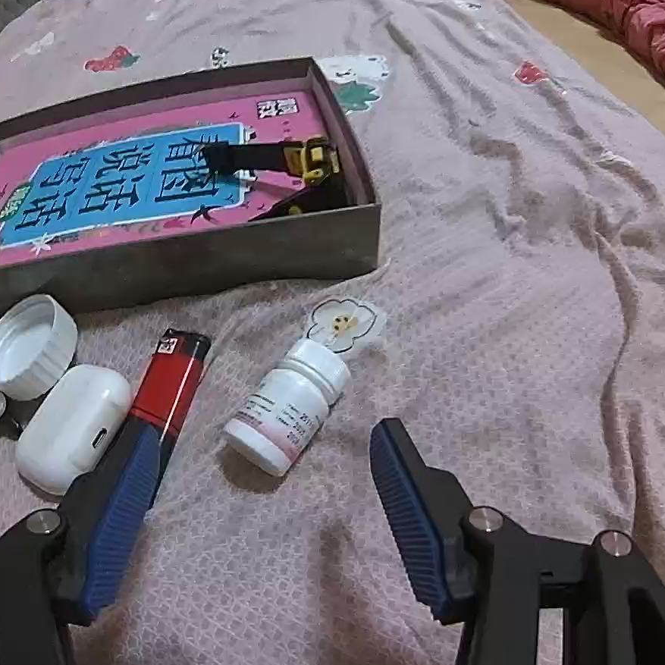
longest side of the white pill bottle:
5 cm
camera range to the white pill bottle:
16 cm
